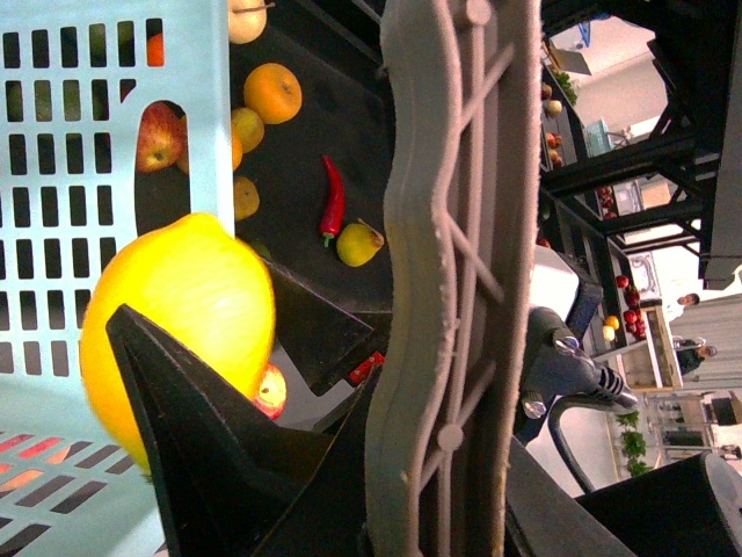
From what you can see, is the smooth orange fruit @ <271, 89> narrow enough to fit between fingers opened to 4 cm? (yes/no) no
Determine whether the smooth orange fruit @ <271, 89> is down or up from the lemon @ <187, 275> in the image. up
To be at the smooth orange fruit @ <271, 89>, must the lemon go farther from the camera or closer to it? farther
